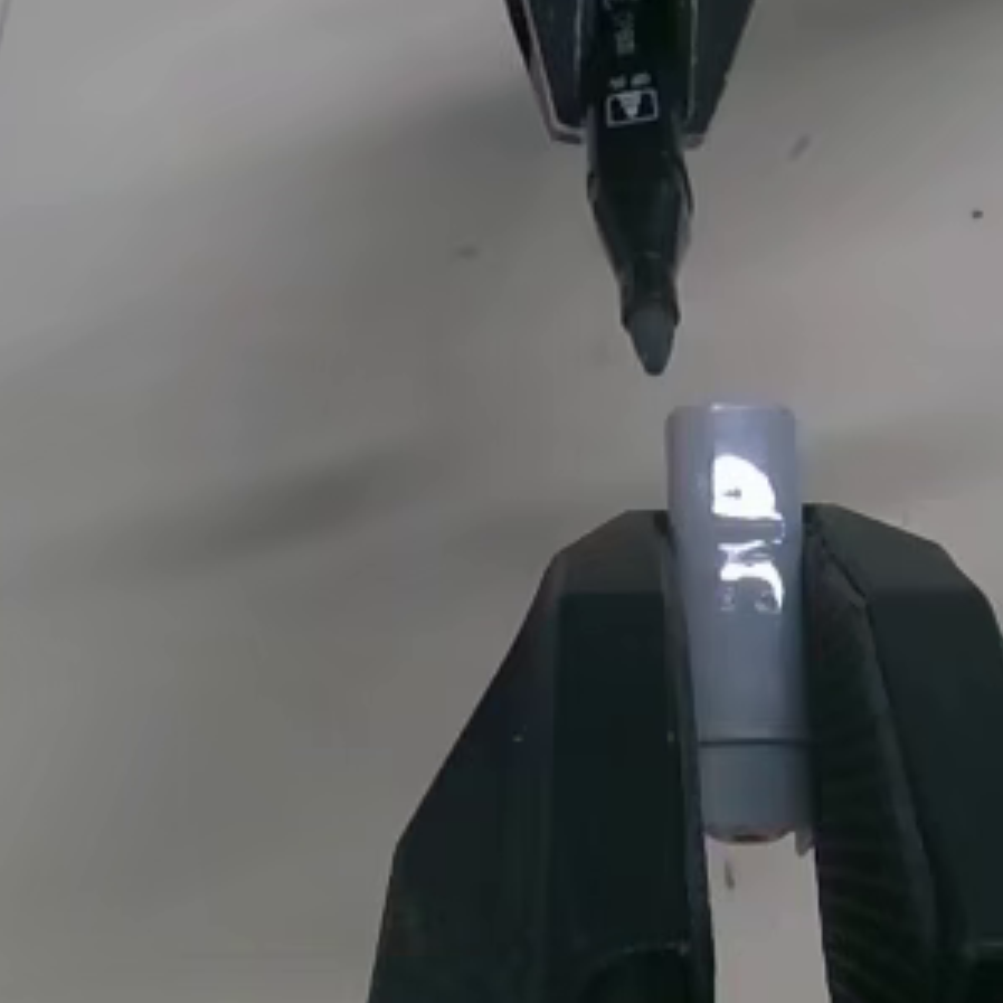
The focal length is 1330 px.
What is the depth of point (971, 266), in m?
0.23
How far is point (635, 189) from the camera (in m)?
0.12
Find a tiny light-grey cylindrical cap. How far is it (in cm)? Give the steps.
Pixel: (736, 595)
Edge pixels: (729, 403), (750, 838)
Apparent size = √((750 - 729)² + (838 - 403)²) = 436 px
Actual size ≈ 3.1 cm
Distance from the camera = focal length × actual size / apparent size = 1330 × 3.1 / 436 = 9.5 cm
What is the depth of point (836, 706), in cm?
7.9
